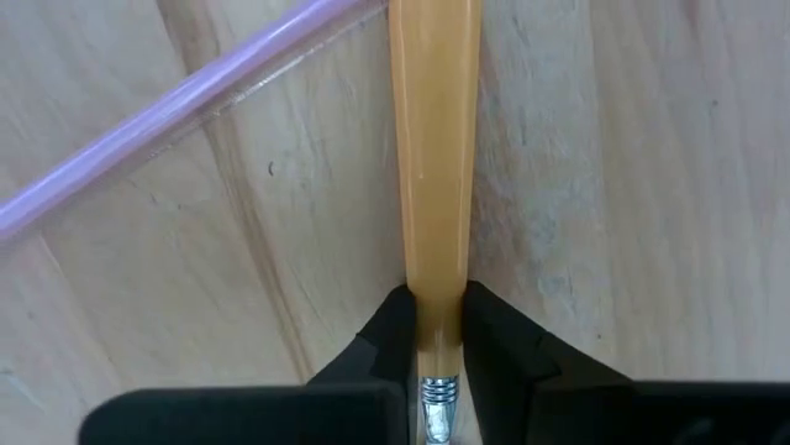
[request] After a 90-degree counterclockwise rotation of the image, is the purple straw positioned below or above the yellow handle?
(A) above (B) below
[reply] B
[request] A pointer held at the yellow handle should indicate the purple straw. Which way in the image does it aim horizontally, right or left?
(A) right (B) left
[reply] B
